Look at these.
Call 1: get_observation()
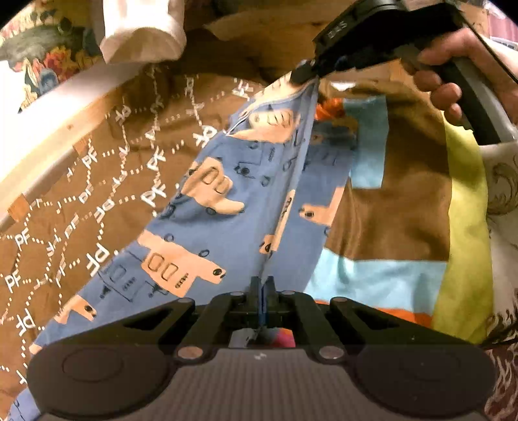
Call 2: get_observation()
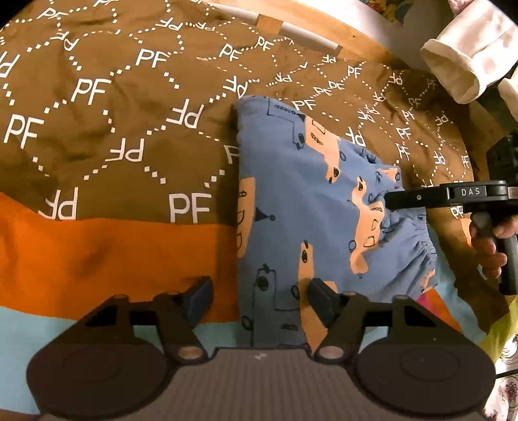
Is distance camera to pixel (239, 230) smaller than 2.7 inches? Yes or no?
no
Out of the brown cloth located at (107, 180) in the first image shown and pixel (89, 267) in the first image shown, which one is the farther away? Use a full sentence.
Between the brown cloth located at (107, 180) in the first image shown and pixel (89, 267) in the first image shown, the more distant from the lens is the brown cloth located at (107, 180) in the first image shown.
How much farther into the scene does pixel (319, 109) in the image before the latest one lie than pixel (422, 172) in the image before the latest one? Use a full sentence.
The range offset of pixel (319, 109) in the image before the latest one beyond pixel (422, 172) in the image before the latest one is 4.4 inches.
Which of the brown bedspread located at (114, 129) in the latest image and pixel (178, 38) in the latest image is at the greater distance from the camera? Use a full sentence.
Of the brown bedspread located at (114, 129) in the latest image and pixel (178, 38) in the latest image, the one sitting further away is pixel (178, 38) in the latest image.
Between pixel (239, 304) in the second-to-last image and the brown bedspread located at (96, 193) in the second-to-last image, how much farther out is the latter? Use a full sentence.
Along the optical axis, the brown bedspread located at (96, 193) in the second-to-last image is offset behind pixel (239, 304) in the second-to-last image by 7.6 inches.
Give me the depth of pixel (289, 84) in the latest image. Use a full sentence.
The distance between the lens and pixel (289, 84) in the latest image is 12.9 inches.
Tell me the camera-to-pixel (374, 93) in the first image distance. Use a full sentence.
The range from the camera to pixel (374, 93) in the first image is 10.4 inches.
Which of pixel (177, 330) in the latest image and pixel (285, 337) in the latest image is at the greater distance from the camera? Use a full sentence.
Between pixel (177, 330) in the latest image and pixel (285, 337) in the latest image, the more distant from the lens is pixel (285, 337) in the latest image.
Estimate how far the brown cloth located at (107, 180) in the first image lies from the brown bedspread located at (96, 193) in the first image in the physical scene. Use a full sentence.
The straight-line distance between the brown bedspread located at (96, 193) in the first image and the brown cloth located at (107, 180) in the first image is 1.1 inches.
